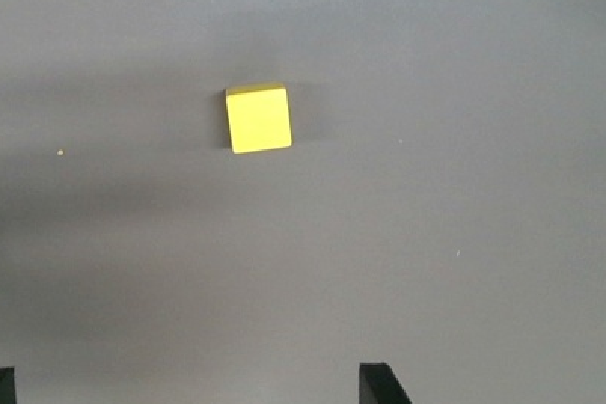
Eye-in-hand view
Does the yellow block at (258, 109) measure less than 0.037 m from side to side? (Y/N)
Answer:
N
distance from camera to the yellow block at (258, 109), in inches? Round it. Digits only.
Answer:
19
